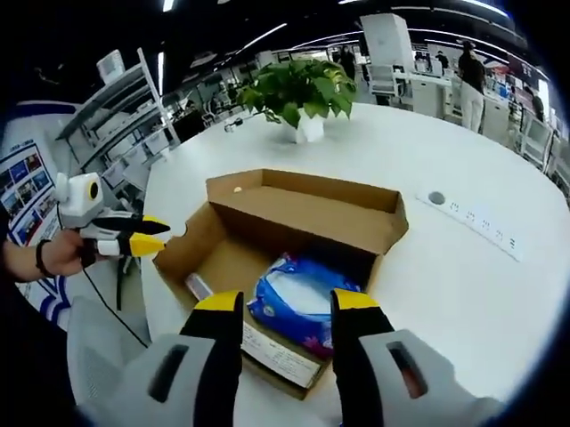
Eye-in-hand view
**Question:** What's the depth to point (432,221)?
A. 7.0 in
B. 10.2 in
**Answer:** B.

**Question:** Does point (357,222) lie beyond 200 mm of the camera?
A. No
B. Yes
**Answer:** B.

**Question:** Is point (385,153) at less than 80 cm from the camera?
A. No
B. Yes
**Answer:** B.

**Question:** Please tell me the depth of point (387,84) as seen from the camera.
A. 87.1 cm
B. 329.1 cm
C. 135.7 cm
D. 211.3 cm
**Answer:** D.

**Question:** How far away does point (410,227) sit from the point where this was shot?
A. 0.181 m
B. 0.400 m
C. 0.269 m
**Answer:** C.

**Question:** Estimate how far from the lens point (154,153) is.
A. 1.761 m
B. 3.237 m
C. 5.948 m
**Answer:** A.

